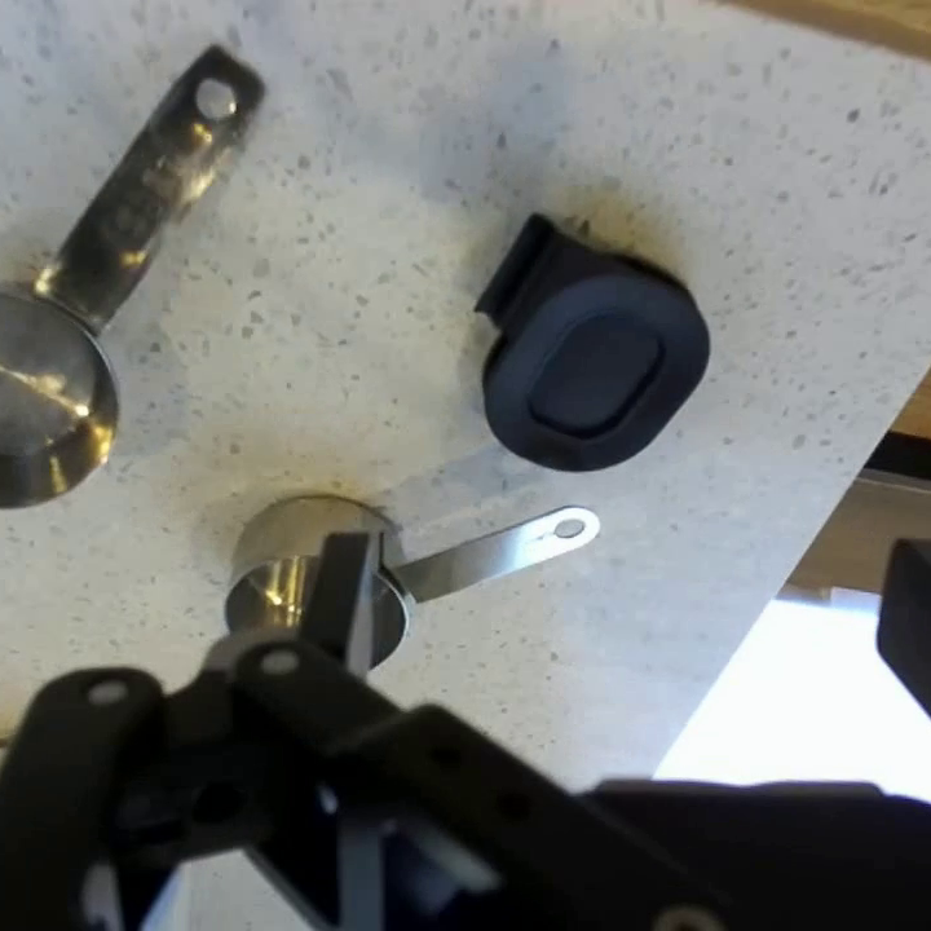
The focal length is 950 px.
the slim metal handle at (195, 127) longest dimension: 2.7 inches.
